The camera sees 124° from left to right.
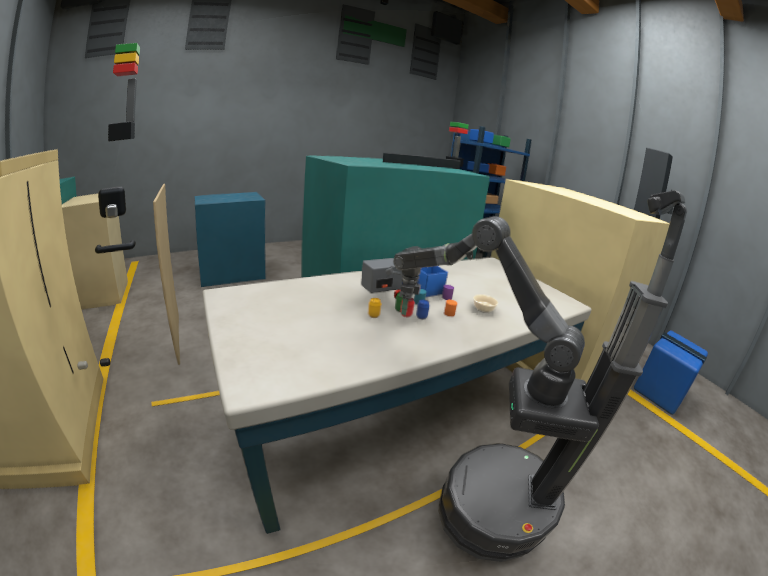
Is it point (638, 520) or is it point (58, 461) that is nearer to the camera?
point (58, 461)

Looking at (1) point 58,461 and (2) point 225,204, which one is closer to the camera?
(1) point 58,461

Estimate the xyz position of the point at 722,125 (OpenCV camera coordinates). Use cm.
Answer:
(322.5, -154.8, 200.5)

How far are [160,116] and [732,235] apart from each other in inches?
246.72

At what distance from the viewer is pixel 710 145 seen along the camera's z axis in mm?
2180

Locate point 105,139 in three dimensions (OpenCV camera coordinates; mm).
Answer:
(-3319, -1770, 3041)

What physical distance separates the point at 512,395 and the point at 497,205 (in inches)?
147.37

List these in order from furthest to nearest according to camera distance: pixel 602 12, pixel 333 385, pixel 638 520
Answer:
pixel 602 12
pixel 638 520
pixel 333 385

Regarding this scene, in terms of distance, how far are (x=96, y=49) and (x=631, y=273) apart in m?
5.621

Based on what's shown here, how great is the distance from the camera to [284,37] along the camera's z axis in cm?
361.3

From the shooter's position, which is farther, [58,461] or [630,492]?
[630,492]

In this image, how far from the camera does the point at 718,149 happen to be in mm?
2114

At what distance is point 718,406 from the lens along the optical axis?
2.074m

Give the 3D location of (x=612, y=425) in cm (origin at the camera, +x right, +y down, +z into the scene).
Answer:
(159.1, 95.7, 198.2)

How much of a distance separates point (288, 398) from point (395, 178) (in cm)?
145.0

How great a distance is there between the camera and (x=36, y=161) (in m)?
0.992

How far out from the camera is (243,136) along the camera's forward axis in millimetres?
3955

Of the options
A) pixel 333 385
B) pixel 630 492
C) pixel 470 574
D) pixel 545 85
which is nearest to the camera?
pixel 333 385

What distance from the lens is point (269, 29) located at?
347.2 centimetres

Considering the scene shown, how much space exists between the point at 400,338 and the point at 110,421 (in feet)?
5.875

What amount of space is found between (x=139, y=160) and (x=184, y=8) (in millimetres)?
1973

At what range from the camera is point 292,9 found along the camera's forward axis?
3470 millimetres

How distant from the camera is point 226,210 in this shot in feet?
10.208
